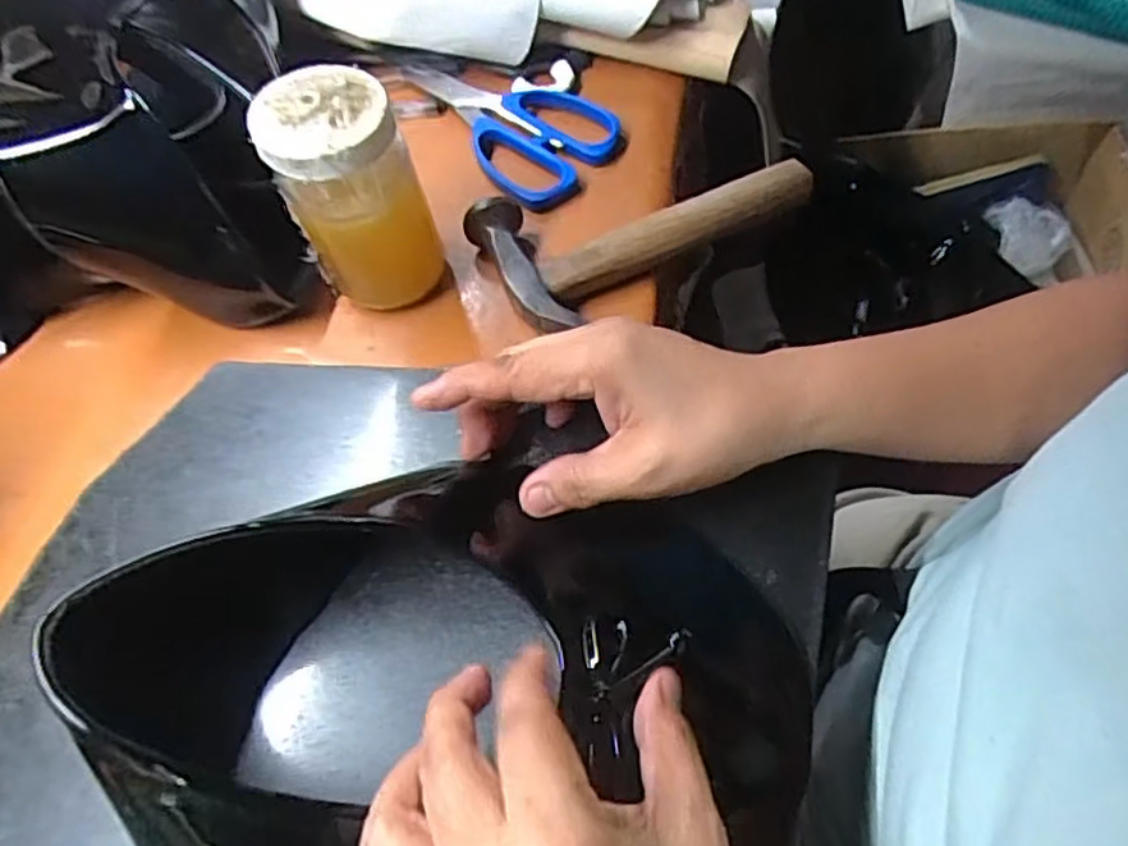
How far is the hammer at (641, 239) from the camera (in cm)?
44.4
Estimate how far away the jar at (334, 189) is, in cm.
38.2
